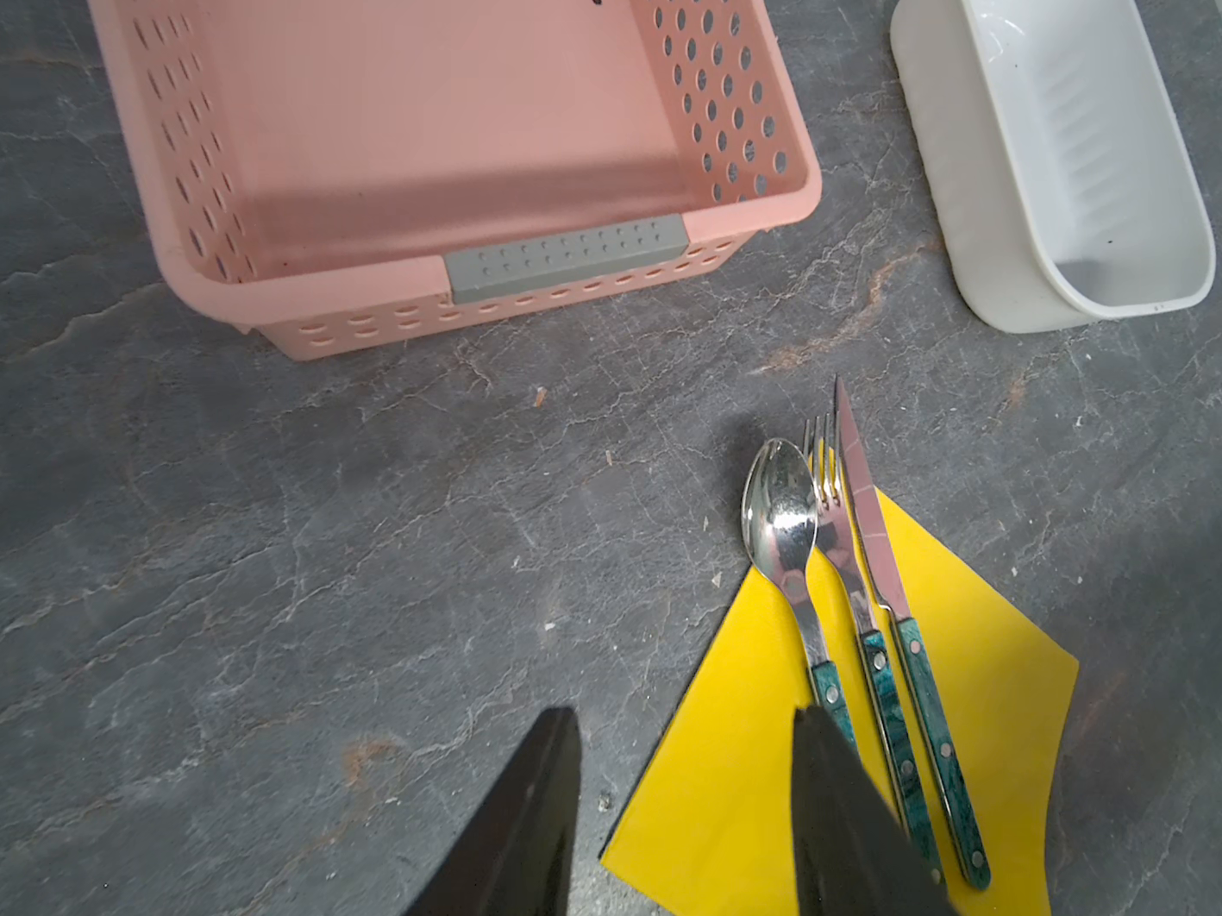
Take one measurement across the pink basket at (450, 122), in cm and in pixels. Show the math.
Actual span: about 21.3 cm
Edges: (128, 149), (764, 12)
Span in the image = sqrt((764 - 128)^2 + (149 - 12)^2) = 651 px
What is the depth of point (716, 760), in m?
0.250
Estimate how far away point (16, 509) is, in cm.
18.8
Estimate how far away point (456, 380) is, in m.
0.244
